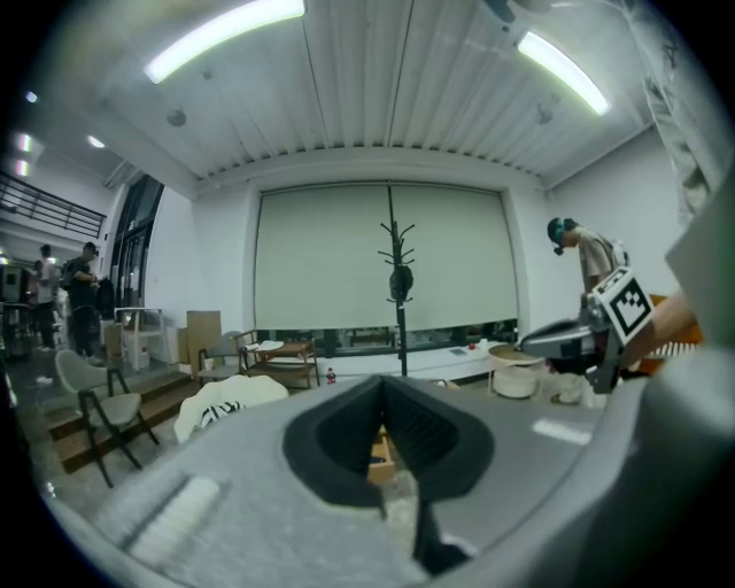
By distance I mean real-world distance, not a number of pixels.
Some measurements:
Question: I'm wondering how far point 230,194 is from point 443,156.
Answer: About 2.739 meters.

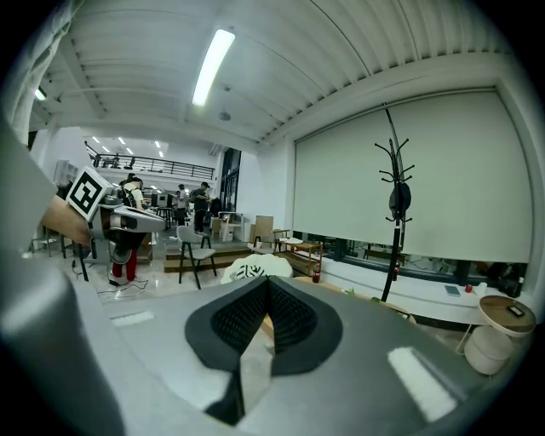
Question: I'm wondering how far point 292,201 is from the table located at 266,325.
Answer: About 2.016 meters.

